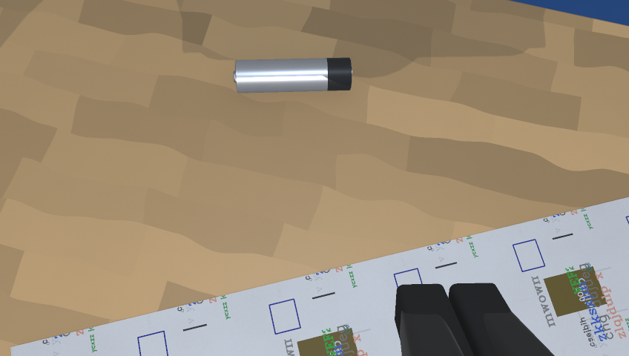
Find: distance between gripper tips and the battery at (293,75). Answer in cm. Answer in a sentence. Distance from the claw tips to the battery at (293,75) is estimated at 14.2 centimetres.
Find: distance between gripper tips and the point at (124,10). Answer in cm. Answer in a sentence. Distance from the claw tips to the point at (124,10) is estimated at 20.9 centimetres.
Find: distance between gripper tips and the point at (420,101). Answer in cm. Answer in a sentence. Distance from the claw tips to the point at (420,101) is estimated at 14.6 centimetres.
Find: distance between gripper tips and the point at (352,162). Answer in cm. Answer in a sentence. Distance from the claw tips to the point at (352,162) is estimated at 12.6 centimetres.
